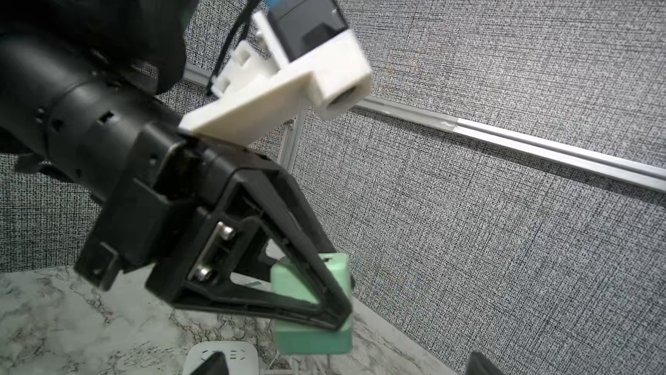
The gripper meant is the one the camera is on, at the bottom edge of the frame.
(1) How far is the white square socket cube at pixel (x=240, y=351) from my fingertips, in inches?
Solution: It measures 15 in.
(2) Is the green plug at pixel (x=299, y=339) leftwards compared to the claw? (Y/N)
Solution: Y
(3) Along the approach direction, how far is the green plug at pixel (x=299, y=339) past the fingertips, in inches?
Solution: Roughly 1 in.
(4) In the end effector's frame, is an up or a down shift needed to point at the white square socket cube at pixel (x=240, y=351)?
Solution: It's down.
